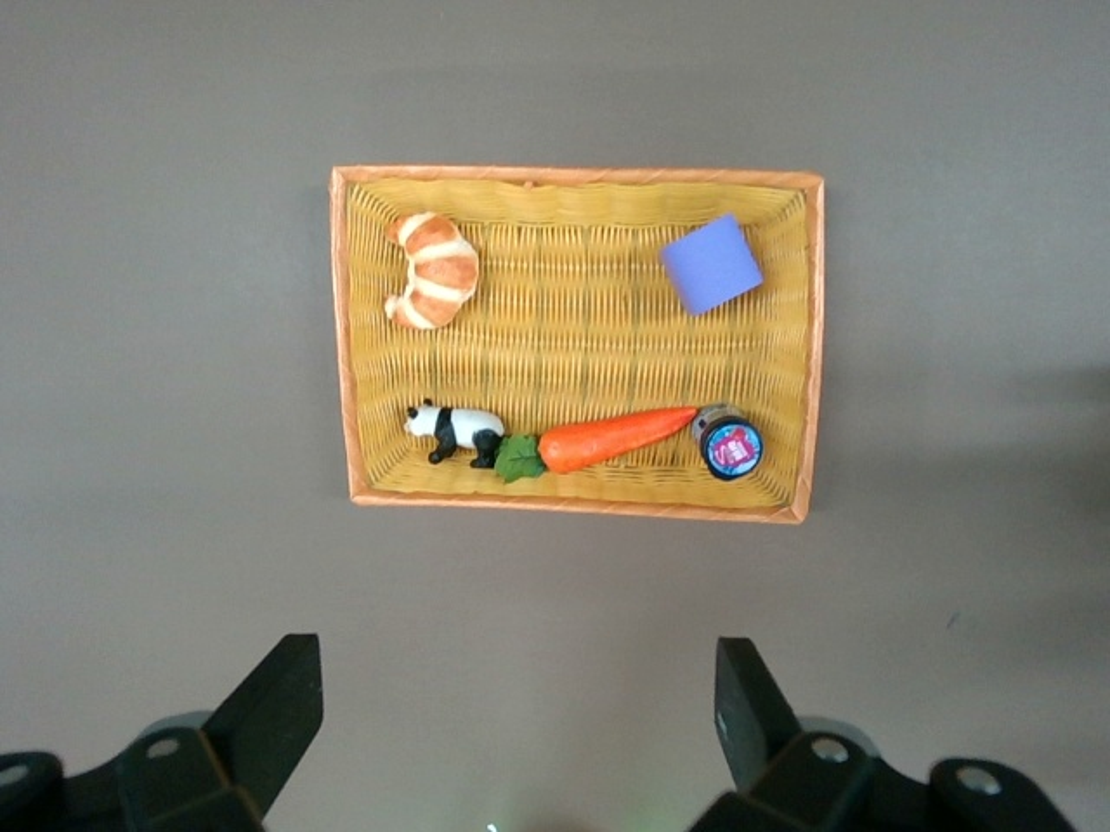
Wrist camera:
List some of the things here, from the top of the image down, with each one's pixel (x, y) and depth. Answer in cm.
- blue cube: [713, 264]; 52.9 cm
- toy croissant: [443, 271]; 56.2 cm
- yellow wicker basket: [574, 314]; 61.1 cm
- toy panda: [453, 429]; 60.6 cm
- orange toy carrot: [576, 446]; 59.8 cm

